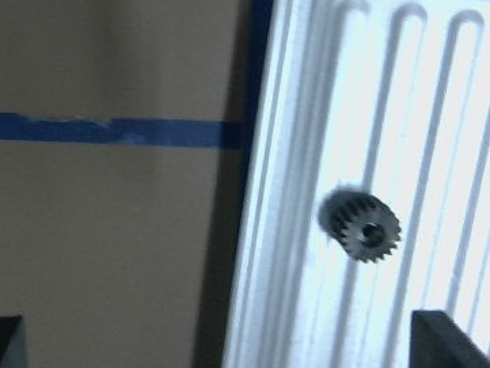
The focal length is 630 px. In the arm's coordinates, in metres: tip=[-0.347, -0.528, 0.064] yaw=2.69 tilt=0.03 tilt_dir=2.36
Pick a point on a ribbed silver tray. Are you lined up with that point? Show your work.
Ribbed silver tray: pixel (430, 76)
Going straight down, the gripper lands at: (195, 238)
Gap right in the image ≈ 0.082 m
Gap up in the image ≈ 0.056 m
Image right, in the arm's axes = (cos(yaw), sin(yaw)) = (cos(2.69), sin(2.69)) = (-0.900, 0.436)
Image up, in the arm's axes = (-sin(yaw), cos(yaw)) = (-0.436, -0.900)
Move = gap right * image right + gap up * image up = 0.082 * (-0.900, 0.436) + 0.056 * (-0.436, -0.900) = (-0.098, -0.015) m
New position = tip + move = (-0.347, -0.528) + (-0.098, -0.015) = (-0.445, -0.543) m
Length of the move = sqrt((-0.098)^2 + (-0.015)^2) = 0.099 m
Lined up (within 0.02 m)? 0.099 >= 0.02, so no
